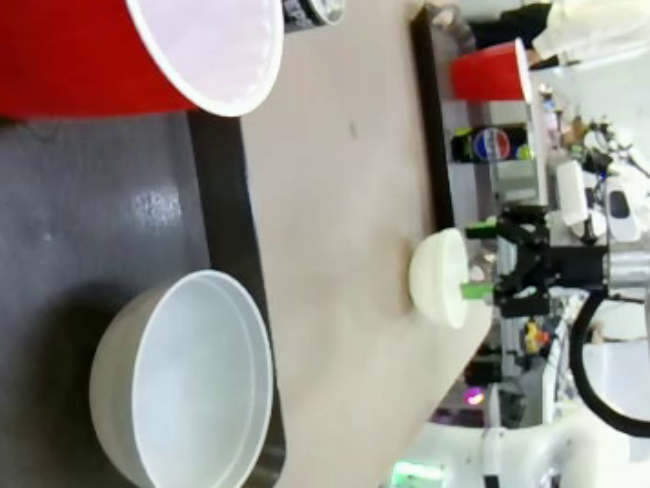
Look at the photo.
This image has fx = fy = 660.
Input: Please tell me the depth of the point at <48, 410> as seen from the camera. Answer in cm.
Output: About 26.9 cm from the camera.
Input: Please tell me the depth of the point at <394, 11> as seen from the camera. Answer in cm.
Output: About 77.9 cm from the camera.
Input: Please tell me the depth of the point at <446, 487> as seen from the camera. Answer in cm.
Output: About 104.4 cm from the camera.
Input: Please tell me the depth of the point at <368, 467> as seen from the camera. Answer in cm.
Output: About 62.4 cm from the camera.
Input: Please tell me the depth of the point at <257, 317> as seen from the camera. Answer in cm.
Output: About 34.2 cm from the camera.
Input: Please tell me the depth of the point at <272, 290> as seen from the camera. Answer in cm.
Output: About 46.6 cm from the camera.
